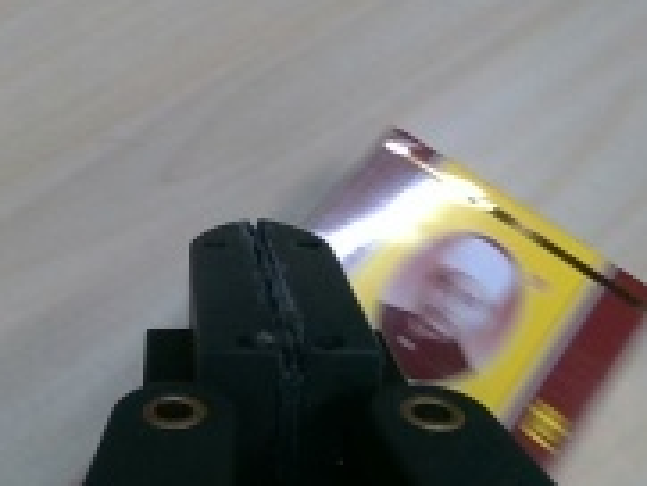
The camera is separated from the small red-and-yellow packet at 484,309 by 147 mm.
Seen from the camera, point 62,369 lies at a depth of 156 mm.
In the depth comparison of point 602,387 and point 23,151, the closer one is point 602,387.
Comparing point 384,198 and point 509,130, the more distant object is point 509,130.
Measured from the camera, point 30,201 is 171 mm away.
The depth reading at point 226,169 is 181 mm.
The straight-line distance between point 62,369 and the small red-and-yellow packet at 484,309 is 84 mm.
